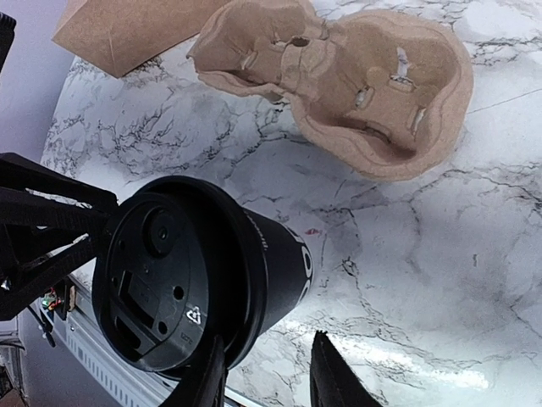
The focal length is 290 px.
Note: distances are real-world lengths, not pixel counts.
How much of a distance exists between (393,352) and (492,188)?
0.12m

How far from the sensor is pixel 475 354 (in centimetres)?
13.4

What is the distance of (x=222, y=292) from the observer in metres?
0.09

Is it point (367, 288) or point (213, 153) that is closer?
point (367, 288)

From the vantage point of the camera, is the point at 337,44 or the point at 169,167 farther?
the point at 169,167

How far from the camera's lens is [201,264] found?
0.09m

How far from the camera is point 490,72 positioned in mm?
152

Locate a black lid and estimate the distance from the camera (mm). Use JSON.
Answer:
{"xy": [162, 280], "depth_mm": 98}

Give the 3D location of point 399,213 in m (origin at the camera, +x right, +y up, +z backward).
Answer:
(0.087, -0.008, -0.174)

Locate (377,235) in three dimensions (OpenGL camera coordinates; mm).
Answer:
(73, -22, -179)

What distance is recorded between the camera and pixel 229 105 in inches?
9.96

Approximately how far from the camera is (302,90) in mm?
185

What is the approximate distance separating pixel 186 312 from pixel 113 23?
32.4cm

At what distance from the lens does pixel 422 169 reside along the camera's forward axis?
0.13 meters

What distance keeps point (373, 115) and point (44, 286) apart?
0.726ft

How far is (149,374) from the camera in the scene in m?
0.26

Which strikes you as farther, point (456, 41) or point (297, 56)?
point (297, 56)

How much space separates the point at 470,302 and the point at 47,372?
2.176 feet
